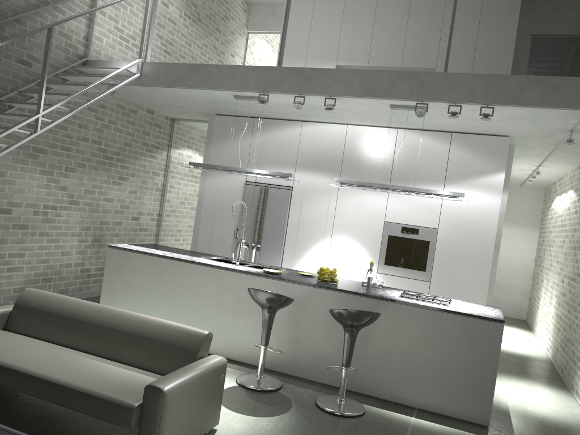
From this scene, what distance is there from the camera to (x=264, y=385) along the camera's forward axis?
15.3 ft

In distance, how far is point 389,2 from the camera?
900 centimetres

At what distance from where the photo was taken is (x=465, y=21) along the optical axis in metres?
8.55

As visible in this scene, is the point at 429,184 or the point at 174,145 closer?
the point at 429,184

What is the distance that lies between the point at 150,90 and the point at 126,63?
441 mm

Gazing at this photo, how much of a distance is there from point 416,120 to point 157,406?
4612mm

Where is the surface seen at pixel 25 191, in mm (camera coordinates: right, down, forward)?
(-3216, -314, 6113)

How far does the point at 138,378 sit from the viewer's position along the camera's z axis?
3414mm

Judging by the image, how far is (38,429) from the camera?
334 cm

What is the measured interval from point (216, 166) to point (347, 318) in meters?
2.84

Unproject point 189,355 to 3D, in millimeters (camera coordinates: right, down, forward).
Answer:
(-722, 995, 3607)

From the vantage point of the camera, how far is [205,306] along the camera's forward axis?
551 centimetres

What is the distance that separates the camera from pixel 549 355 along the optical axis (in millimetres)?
7841

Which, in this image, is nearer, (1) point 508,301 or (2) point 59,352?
(2) point 59,352

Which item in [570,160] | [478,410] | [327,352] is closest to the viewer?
[478,410]

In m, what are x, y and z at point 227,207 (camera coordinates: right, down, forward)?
(-0.94, -0.15, 7.58)

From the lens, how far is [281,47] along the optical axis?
18.9 feet

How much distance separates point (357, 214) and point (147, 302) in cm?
298

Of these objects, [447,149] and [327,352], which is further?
[447,149]

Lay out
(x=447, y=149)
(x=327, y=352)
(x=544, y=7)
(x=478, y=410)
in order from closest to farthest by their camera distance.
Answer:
(x=478, y=410)
(x=327, y=352)
(x=447, y=149)
(x=544, y=7)

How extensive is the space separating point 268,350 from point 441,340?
5.46 ft

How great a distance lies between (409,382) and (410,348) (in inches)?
12.8

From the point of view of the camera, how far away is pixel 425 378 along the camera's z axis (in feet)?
15.4
